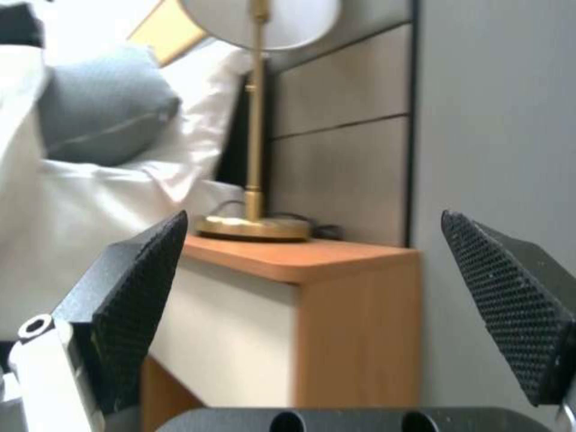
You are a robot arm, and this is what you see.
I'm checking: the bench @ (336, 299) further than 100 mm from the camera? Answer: Yes.
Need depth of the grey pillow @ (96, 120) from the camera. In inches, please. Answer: 19.9 in.
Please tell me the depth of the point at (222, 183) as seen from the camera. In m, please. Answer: 0.707 m.
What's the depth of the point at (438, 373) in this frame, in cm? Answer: 42.4 cm.
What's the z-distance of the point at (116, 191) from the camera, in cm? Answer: 48.0 cm.
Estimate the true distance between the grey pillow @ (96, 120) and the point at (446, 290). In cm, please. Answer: 60.8 cm.
